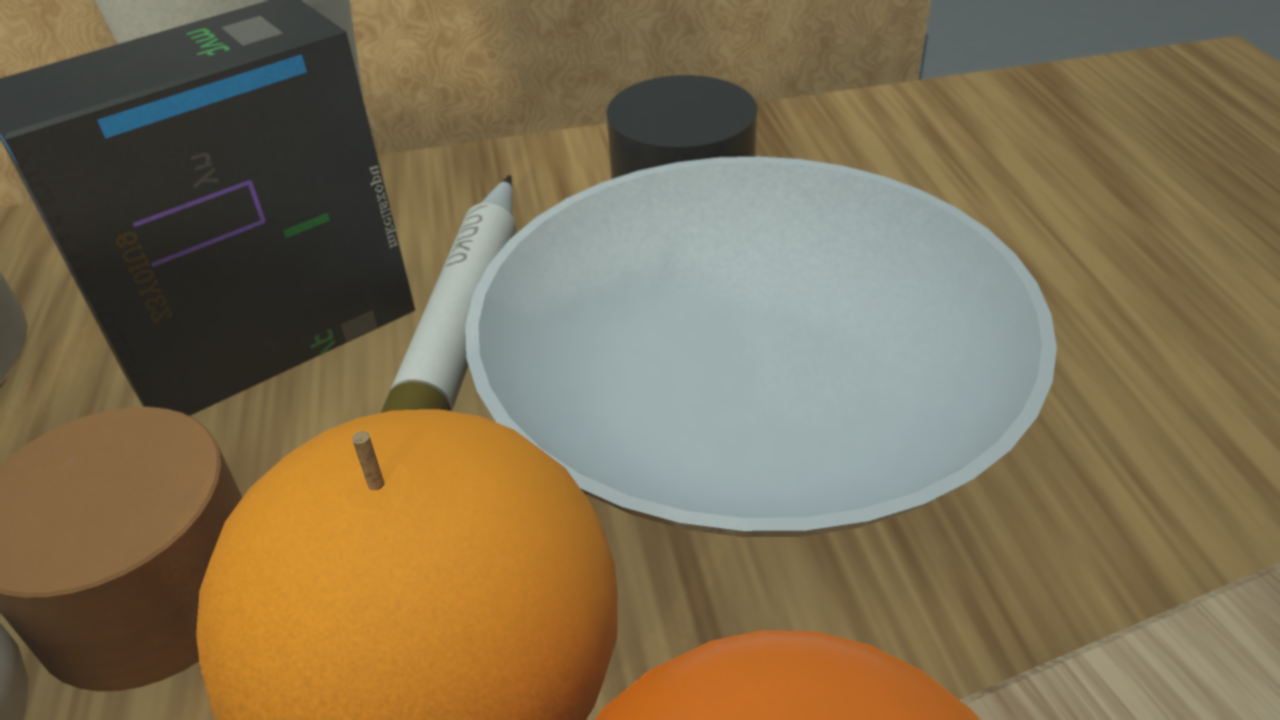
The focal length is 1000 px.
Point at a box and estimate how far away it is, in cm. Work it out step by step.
Location: (213, 198)
Opposite edges: (157, 32), (259, 382)
Apparent size = √((259 - 157)² + (382 - 32)²) = 365 px
Actual size ≈ 8.8 cm
Distance = focal length × actual size / apparent size = 1000 × 8.8 / 365 = 24.1 cm
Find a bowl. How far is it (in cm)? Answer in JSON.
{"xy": [761, 345], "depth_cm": 26.0}
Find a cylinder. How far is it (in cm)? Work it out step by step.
Location: (112, 544)
Opposite edges: (121, 409), (121, 690)
Apparent size = 690 - 409 = 281 px
Actual size ≈ 5.6 cm
Distance = focal length × actual size / apparent size = 1000 × 5.6 / 281 = 19.9 cm
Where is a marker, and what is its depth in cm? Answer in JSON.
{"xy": [447, 309], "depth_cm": 25.8}
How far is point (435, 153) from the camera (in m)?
0.35
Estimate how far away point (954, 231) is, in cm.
25.5
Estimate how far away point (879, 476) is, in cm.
22.0
